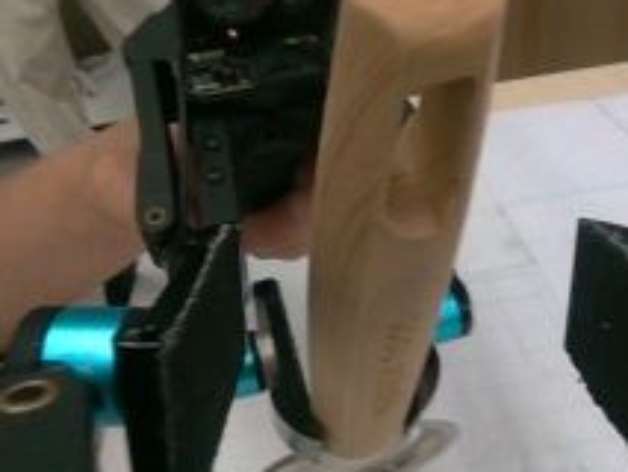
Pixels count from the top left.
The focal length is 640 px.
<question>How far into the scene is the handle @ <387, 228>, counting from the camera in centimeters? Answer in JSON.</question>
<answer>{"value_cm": 9.4}</answer>
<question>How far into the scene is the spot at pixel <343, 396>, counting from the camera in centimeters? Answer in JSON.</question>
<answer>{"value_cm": 12.3}</answer>
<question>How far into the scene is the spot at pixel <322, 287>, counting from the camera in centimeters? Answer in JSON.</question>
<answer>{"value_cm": 10.9}</answer>
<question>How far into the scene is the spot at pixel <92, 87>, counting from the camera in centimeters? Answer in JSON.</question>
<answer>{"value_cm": 211.9}</answer>
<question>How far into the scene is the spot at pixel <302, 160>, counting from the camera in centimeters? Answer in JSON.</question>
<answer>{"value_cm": 21.0}</answer>
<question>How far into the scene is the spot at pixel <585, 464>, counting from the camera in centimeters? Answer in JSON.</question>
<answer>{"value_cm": 26.8}</answer>
